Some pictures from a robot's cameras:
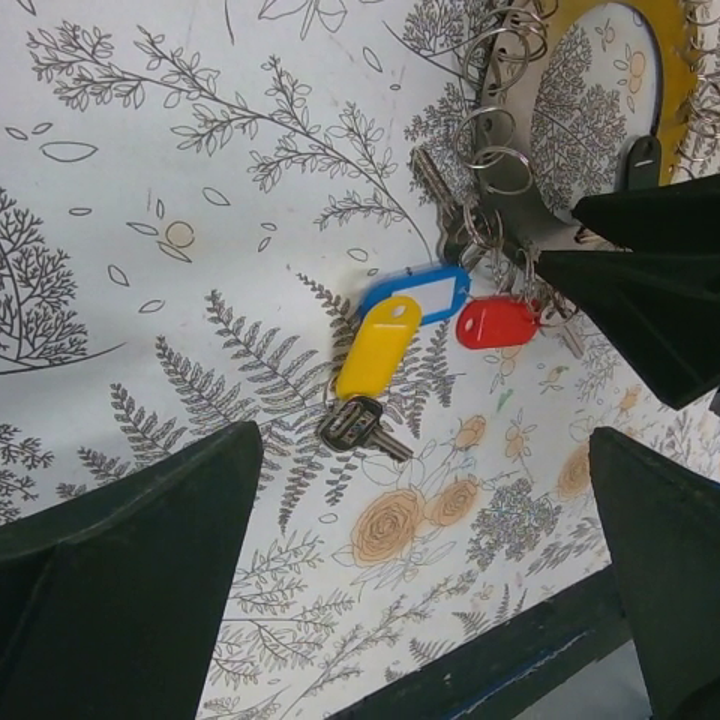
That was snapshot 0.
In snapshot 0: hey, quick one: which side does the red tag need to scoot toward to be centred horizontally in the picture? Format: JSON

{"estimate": "left"}

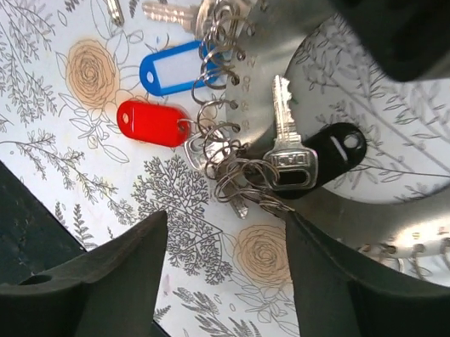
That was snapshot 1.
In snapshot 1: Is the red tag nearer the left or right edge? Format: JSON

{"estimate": "left"}

